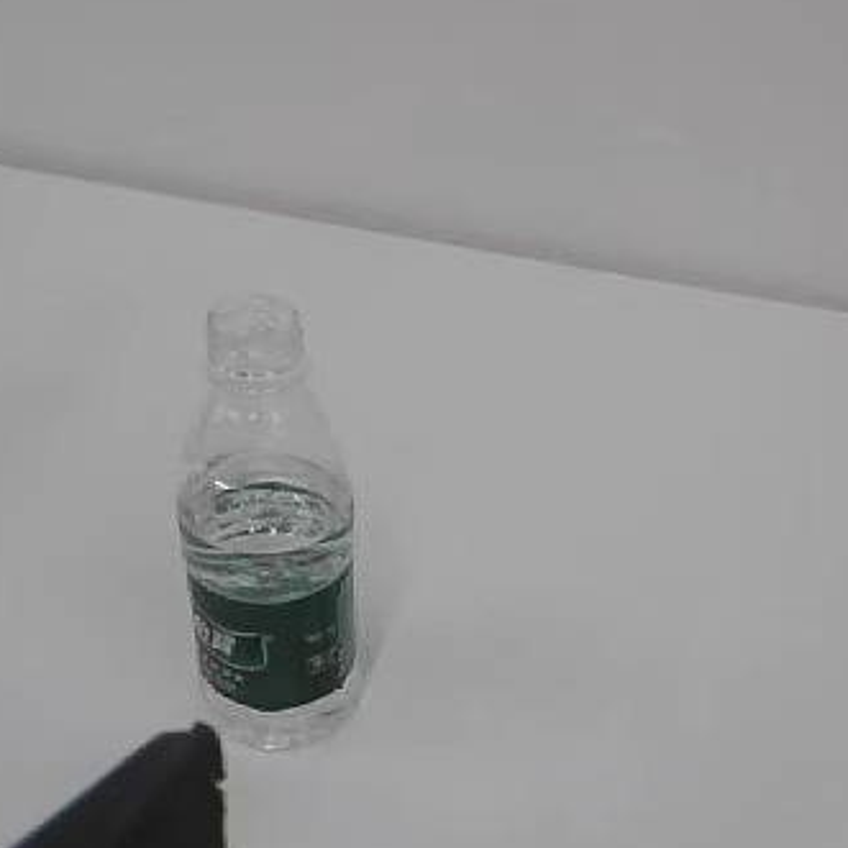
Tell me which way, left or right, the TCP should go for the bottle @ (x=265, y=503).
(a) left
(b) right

(a)

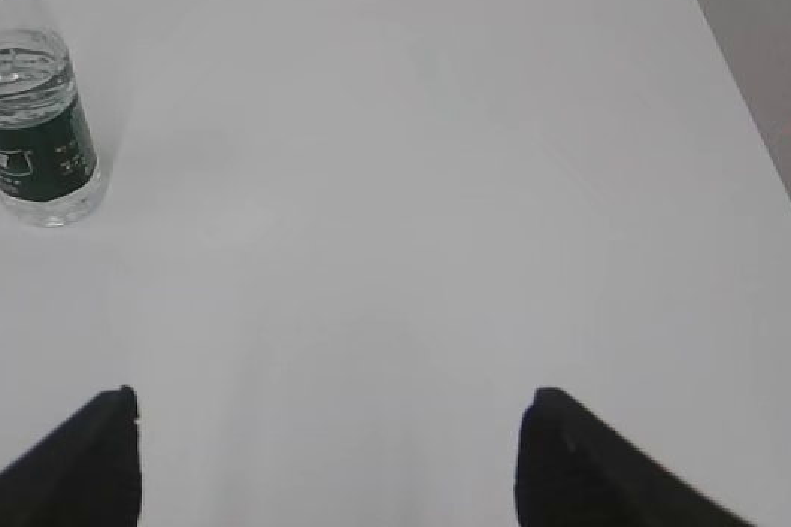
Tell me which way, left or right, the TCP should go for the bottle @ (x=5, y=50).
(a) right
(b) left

(b)

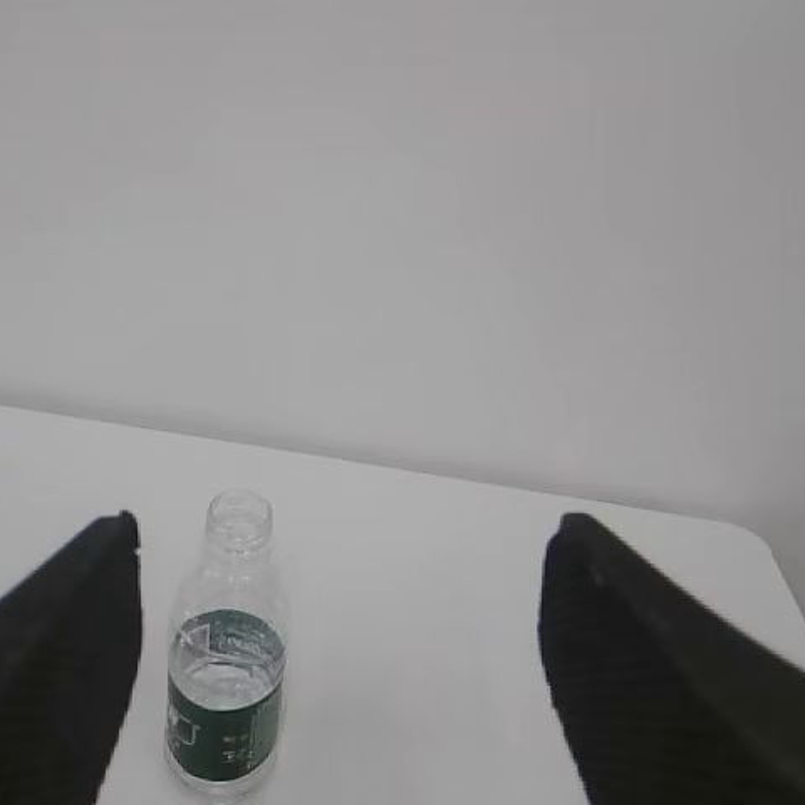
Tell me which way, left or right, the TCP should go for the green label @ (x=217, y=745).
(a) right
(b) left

(b)

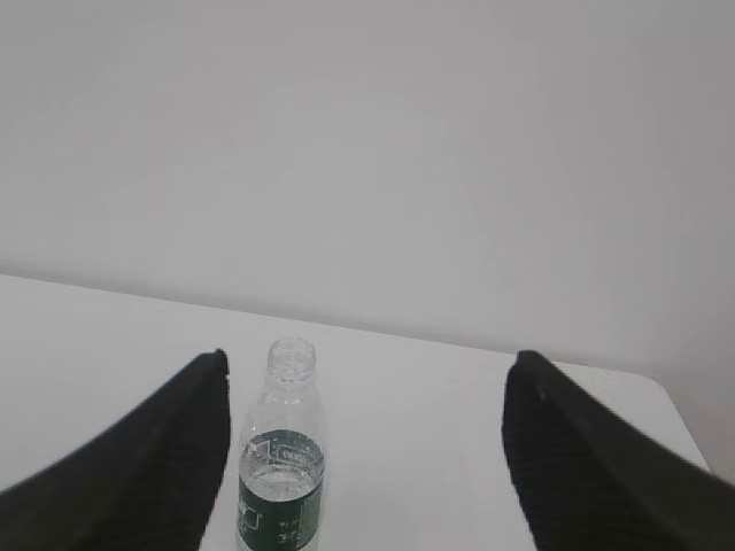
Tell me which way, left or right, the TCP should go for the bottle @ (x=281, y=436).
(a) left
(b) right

(a)

